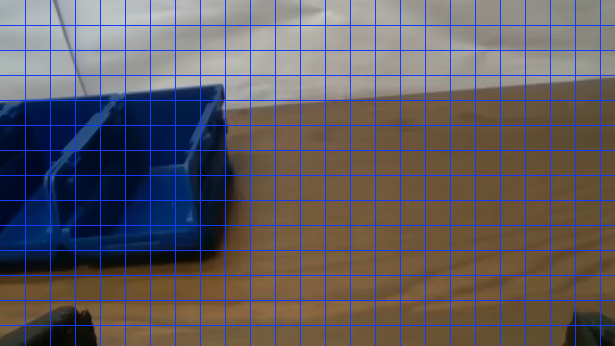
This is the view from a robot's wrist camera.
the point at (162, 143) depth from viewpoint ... 498 mm
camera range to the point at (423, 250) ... 373 mm
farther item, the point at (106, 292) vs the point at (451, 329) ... the point at (106, 292)
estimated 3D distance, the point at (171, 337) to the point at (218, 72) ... 340 mm
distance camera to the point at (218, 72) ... 585 mm
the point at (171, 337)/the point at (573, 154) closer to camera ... the point at (171, 337)
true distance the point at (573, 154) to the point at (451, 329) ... 257 mm
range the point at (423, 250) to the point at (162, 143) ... 272 mm
